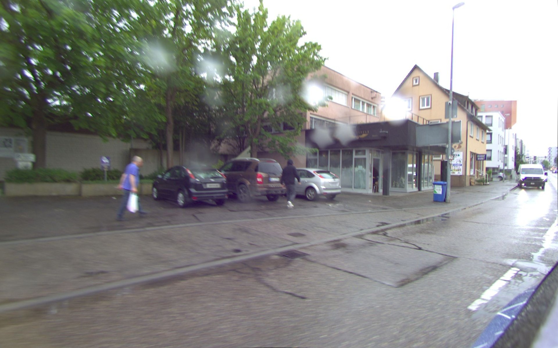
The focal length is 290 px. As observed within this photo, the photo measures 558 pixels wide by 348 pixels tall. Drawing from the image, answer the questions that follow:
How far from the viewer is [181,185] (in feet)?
33.2

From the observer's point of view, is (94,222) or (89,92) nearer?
(94,222)

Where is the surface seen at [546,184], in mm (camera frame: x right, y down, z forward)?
(27037, 1323, 28804)

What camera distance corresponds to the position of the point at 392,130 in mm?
17034

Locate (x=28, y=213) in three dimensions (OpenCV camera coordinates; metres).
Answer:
(-6.93, 1.18, 8.12)

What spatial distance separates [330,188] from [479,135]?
28067mm

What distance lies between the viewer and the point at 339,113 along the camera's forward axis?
2480cm

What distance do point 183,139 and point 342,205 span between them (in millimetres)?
12479

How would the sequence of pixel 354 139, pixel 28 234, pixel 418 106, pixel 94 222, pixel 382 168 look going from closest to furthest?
pixel 28 234 < pixel 94 222 < pixel 354 139 < pixel 382 168 < pixel 418 106

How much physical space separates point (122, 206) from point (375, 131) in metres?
14.5

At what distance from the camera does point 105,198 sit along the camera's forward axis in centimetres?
1175

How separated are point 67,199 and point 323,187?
10.4 meters

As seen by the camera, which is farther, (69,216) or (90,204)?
(90,204)

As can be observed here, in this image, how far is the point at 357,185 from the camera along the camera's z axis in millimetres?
19142

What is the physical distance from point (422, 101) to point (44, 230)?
33669mm

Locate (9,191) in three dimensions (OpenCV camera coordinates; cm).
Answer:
(-977, 73, 1059)

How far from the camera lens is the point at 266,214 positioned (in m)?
9.26

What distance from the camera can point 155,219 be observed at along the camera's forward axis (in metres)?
7.95

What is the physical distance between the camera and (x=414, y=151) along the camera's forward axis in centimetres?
2108

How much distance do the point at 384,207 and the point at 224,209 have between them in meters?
6.75

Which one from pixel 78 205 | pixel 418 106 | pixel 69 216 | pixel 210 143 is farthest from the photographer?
pixel 418 106

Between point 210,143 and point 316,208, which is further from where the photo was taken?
point 210,143

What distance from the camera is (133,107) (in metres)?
13.5
